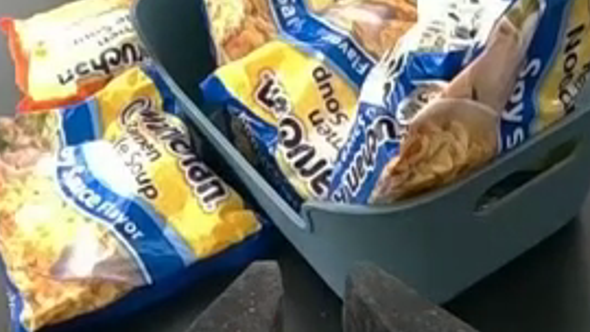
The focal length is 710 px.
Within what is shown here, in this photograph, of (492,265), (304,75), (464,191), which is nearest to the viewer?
(464,191)

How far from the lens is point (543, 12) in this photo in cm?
19.1

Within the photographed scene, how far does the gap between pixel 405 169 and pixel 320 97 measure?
0.350ft

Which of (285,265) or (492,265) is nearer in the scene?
(492,265)

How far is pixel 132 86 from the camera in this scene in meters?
0.355

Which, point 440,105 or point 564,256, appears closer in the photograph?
point 440,105

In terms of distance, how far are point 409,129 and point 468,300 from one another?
4.33 inches

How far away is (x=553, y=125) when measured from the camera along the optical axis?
0.730 ft

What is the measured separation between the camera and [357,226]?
0.721 feet

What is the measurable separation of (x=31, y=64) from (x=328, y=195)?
0.231 m

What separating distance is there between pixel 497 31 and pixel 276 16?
15.9 centimetres

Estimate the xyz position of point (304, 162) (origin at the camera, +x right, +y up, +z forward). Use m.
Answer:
(0.003, 0.001, 0.288)

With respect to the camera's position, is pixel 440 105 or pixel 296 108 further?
pixel 296 108

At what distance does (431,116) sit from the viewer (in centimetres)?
19.0

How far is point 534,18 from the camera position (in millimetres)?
188

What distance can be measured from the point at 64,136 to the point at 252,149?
0.095m

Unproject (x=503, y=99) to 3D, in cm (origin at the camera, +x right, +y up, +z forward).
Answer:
(5.7, 1.8, 19.8)

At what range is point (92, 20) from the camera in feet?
1.339

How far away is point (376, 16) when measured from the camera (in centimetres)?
31.5

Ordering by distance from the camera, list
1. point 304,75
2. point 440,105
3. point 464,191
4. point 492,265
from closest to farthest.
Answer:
point 440,105 < point 464,191 < point 492,265 < point 304,75

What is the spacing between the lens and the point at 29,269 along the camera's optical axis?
0.900ft

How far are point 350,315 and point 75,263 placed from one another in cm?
20.3

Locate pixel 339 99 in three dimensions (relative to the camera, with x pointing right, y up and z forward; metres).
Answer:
(0.018, 0.028, 0.303)
